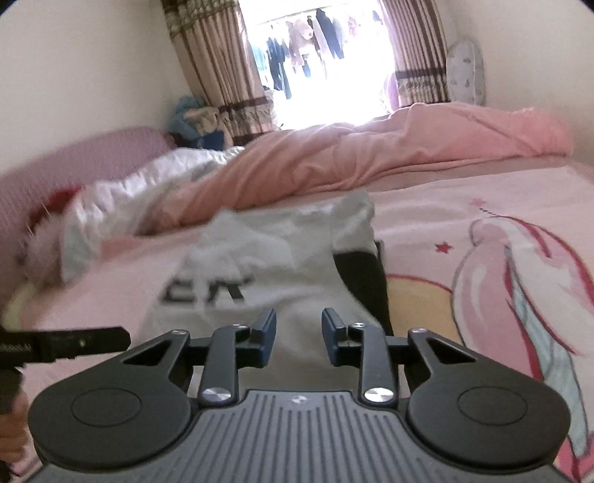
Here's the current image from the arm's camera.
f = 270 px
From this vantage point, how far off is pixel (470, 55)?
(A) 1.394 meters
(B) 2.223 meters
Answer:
A
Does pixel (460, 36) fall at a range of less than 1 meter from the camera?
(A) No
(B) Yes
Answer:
A
